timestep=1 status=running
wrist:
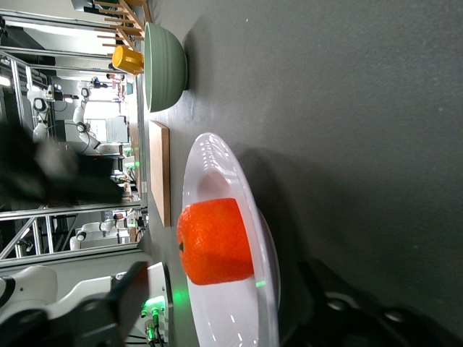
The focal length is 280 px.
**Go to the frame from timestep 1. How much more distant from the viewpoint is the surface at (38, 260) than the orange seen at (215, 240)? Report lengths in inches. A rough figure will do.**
42

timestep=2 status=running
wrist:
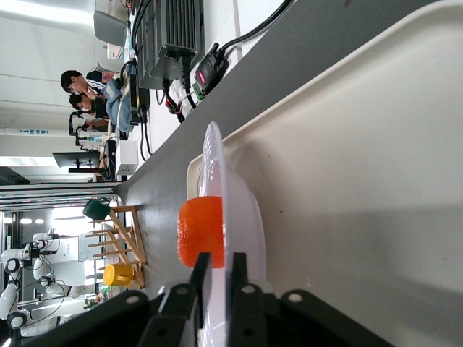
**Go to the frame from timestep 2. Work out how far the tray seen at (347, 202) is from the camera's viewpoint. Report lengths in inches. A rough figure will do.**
7

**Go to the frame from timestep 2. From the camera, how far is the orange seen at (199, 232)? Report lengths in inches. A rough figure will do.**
8

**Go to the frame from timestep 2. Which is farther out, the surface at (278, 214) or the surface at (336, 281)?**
surface at (278, 214)

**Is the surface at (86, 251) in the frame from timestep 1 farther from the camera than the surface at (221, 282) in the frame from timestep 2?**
Yep.

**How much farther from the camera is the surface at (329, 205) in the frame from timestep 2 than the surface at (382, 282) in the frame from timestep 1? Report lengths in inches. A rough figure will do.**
3

